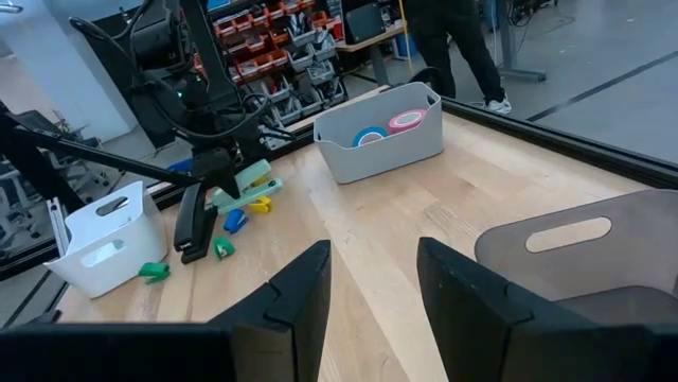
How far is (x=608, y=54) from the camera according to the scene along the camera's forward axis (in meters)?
2.678

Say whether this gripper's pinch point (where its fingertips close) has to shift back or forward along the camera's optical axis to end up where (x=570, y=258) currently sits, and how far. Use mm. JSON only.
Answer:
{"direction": "forward", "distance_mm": 141}

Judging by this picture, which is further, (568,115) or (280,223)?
(568,115)

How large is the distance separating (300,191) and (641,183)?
0.432 meters

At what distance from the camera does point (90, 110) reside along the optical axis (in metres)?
4.488

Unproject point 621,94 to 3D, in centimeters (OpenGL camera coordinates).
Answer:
(175.8, 61.9, -213.1)

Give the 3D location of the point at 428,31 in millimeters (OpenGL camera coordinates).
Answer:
(557, 1026, -2162)

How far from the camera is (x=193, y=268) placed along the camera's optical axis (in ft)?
1.572

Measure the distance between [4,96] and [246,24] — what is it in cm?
398.3

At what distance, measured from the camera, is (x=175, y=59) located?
1.563 ft

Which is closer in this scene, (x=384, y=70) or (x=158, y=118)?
(x=158, y=118)

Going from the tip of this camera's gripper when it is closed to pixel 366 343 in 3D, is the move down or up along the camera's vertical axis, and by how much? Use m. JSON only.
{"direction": "down", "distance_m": 0.109}

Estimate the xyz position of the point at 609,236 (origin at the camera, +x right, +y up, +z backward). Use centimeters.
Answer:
(18.9, -2.9, -23.8)

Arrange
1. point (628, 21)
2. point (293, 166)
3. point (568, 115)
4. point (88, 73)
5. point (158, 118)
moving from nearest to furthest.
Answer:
1. point (158, 118)
2. point (293, 166)
3. point (568, 115)
4. point (628, 21)
5. point (88, 73)

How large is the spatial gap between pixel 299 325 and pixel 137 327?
0.031 m

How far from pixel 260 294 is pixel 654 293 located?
0.306m

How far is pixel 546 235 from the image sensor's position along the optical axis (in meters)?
0.325

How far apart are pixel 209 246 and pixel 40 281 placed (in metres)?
2.980

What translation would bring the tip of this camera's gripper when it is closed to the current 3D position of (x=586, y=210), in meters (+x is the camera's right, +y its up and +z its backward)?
(0.161, 0.007, -0.129)

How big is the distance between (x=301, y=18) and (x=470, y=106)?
186.8 cm

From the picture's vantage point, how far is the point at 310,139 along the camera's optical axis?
737mm

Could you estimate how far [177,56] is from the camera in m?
0.475

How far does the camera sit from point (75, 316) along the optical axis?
47.3 cm

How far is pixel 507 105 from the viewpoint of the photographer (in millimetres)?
2463

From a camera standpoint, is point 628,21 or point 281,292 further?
point 628,21

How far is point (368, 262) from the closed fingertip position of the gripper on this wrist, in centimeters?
27.4

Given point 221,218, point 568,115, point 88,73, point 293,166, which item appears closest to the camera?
point 221,218
